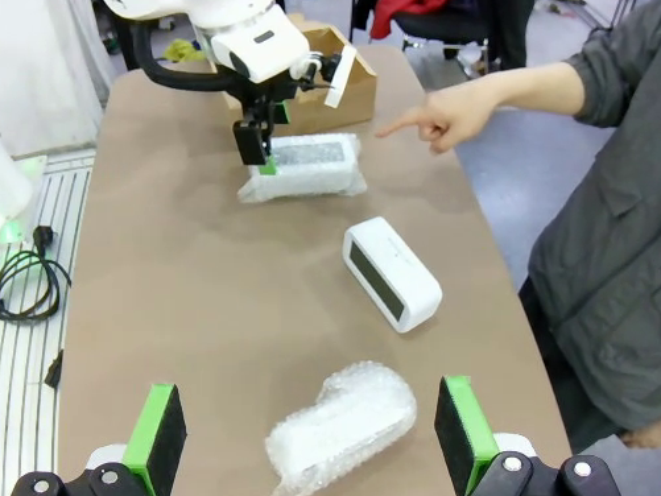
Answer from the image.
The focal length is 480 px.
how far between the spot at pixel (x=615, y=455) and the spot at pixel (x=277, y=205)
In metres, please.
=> Just about 1.433 metres.
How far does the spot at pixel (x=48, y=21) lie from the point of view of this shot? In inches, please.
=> Close to 57.2 inches.
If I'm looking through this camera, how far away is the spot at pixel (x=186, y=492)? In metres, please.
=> Estimated at 0.451 metres.
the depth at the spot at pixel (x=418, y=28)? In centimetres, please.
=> The depth is 200.9 centimetres.
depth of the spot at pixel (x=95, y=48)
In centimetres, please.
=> Roughly 196.9 centimetres.
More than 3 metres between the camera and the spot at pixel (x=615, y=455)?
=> No.
